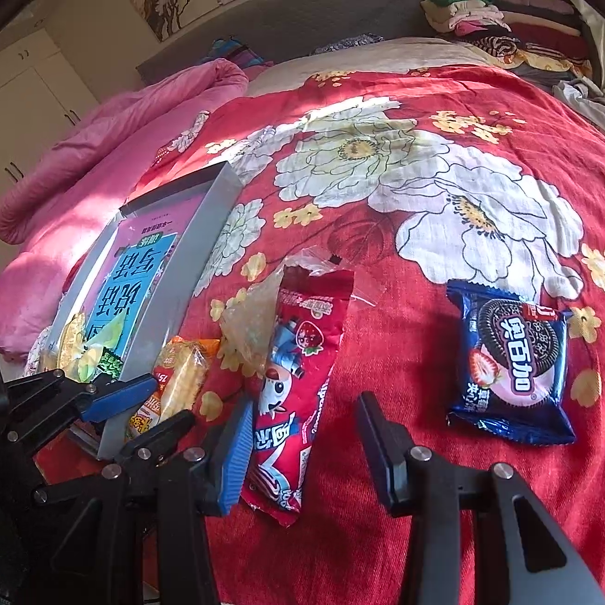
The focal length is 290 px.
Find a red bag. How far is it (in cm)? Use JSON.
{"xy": [312, 305], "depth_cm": 10.1}
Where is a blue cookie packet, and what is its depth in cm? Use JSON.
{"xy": [514, 343], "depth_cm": 9.6}
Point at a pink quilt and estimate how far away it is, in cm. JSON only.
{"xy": [139, 116], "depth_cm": 54.3}
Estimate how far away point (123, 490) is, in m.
0.057
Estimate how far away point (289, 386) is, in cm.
10.4
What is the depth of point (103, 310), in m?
0.262
